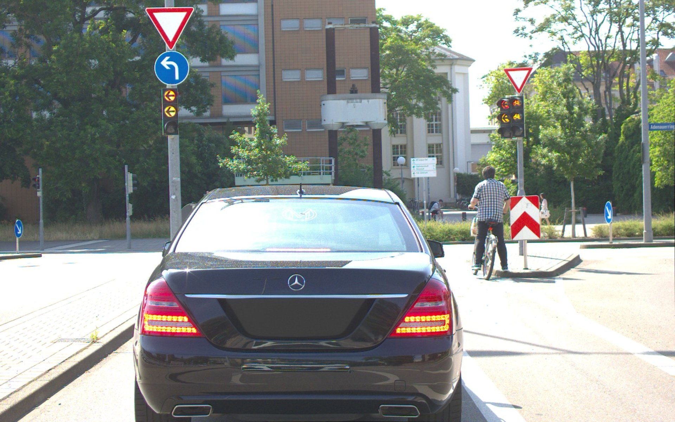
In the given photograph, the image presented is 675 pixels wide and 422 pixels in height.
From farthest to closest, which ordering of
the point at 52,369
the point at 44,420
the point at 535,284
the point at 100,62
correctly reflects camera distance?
the point at 100,62 → the point at 535,284 → the point at 52,369 → the point at 44,420

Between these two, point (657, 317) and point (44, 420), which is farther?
point (657, 317)

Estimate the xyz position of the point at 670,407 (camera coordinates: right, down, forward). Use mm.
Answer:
(2384, 1413, 8551)

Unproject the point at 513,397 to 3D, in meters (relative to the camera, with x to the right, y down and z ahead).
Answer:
(1.31, 1.39, 8.86)

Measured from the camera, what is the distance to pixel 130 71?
62458 millimetres

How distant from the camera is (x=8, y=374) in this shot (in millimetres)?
9063

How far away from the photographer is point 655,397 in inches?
348

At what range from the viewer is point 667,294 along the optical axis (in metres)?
17.3

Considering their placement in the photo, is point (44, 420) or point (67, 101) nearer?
point (44, 420)

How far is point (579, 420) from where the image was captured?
7996 mm

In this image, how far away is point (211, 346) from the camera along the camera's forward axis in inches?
236

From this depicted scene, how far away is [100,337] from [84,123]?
1923 inches

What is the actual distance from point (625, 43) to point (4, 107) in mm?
39239

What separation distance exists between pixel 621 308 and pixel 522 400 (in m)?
7.00

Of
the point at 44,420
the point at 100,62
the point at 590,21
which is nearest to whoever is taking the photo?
the point at 44,420

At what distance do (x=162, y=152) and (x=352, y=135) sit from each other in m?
15.2

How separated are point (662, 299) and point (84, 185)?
45674 millimetres

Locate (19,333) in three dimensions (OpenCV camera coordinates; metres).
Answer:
(-3.07, 1.22, 11.69)

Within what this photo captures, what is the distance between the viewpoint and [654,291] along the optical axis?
17.9 m

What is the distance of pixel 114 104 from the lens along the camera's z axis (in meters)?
59.7

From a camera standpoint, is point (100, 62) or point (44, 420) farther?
point (100, 62)

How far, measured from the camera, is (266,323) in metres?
6.03

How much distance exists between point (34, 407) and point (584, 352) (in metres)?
5.52
